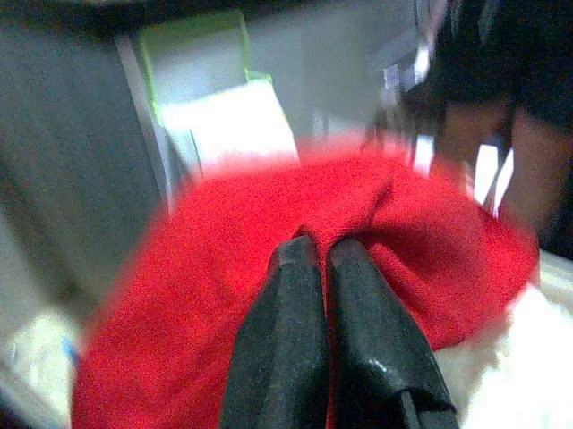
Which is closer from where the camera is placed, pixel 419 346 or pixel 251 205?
pixel 419 346

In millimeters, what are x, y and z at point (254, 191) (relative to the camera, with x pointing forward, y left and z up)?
(135, 12, 9)

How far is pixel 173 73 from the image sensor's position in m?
0.444

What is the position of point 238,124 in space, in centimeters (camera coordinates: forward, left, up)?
(46.5, 6.3, 11.8)

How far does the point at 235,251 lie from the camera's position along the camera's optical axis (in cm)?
12.3

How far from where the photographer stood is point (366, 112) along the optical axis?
1.016 metres

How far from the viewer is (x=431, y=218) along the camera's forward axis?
0.340 feet

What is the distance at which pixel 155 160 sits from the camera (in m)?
0.460

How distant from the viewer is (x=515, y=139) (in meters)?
0.854

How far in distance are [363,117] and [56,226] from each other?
32.33 inches

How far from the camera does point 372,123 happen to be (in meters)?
1.088

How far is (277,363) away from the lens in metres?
0.056

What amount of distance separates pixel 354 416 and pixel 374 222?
0.049 meters

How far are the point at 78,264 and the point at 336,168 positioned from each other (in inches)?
37.43

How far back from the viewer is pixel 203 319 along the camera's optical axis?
12.0cm

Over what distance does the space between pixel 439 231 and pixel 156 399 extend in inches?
4.07

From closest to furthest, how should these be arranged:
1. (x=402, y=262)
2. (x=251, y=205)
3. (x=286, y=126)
(x=402, y=262) < (x=251, y=205) < (x=286, y=126)

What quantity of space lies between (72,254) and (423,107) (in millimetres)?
1004

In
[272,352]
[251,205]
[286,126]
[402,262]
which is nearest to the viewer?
[272,352]

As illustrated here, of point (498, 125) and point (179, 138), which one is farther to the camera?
point (498, 125)

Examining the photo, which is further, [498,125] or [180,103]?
[498,125]

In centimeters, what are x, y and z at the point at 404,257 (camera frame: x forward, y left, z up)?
(10.2, -3.3, -1.2)

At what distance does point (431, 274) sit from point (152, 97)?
0.414m
